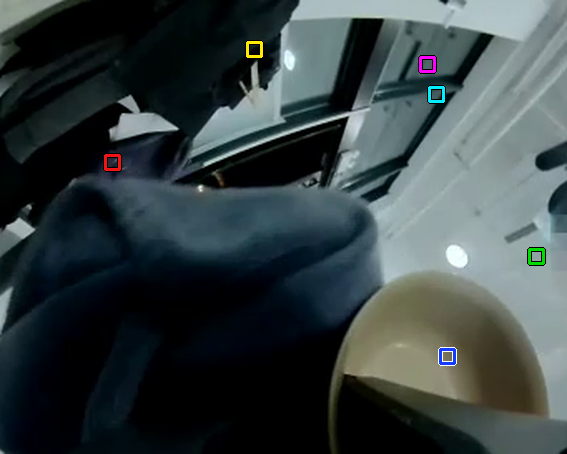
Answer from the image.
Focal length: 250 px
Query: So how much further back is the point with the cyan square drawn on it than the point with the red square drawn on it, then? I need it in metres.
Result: ~1.96 m
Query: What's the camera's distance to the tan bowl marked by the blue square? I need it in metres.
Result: ~0.11 m
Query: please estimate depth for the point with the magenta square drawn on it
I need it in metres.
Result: ~2.23 m
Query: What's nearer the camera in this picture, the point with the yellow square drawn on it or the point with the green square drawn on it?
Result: the point with the yellow square drawn on it
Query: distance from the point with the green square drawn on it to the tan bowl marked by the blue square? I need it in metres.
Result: ~4.21 m
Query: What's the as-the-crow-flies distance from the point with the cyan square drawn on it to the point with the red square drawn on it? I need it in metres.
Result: ~3.42 m
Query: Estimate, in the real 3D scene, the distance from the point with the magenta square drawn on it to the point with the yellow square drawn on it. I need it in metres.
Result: ~2.62 m
